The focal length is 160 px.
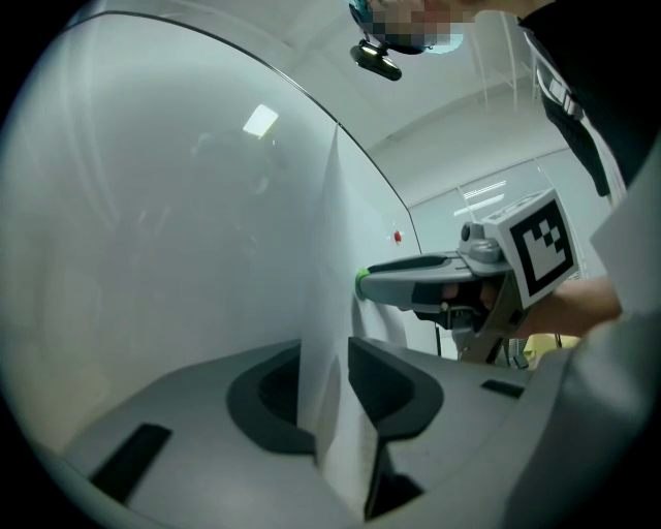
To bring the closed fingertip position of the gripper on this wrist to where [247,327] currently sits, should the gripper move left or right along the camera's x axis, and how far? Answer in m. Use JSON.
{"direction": "left", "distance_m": 0.055}

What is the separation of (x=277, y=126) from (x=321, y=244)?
15.0 cm

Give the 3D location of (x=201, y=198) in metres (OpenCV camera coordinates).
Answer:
(-0.077, -0.038, 0.073)

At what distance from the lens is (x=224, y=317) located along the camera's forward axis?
69mm

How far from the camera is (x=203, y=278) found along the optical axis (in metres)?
0.07

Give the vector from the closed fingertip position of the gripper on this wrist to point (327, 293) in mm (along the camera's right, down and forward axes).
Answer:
(-12, -26, 26)

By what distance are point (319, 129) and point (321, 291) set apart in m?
0.27

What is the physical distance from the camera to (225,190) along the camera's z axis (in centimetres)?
8.6

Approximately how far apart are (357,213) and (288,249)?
146mm

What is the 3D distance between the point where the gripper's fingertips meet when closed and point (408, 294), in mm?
66

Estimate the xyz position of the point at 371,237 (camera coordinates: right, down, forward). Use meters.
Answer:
(0.062, -0.041, 0.239)

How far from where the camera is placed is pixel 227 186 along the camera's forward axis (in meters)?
0.09

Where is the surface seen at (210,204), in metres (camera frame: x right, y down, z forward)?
(-0.073, -0.036, 0.077)

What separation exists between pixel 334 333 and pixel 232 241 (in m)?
0.10

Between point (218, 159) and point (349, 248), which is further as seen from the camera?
point (349, 248)

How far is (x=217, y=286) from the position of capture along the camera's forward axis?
0.07 metres

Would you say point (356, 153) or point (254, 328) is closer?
point (254, 328)

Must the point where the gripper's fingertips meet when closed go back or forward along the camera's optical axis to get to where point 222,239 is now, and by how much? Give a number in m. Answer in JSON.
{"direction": "back", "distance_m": 0.031}

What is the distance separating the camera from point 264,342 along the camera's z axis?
87mm

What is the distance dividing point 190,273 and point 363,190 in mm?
287

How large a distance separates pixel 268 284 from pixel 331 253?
0.07 m

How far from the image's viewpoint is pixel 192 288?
0.201ft

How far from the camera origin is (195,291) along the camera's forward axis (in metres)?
0.06

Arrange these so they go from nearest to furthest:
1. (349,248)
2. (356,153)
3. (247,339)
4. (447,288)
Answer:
1. (247,339)
2. (447,288)
3. (349,248)
4. (356,153)

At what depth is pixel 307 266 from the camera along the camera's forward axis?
12.4cm

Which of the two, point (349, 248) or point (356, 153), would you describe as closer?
point (349, 248)

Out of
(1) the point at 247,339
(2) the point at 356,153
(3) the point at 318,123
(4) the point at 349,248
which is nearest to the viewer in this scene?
(1) the point at 247,339
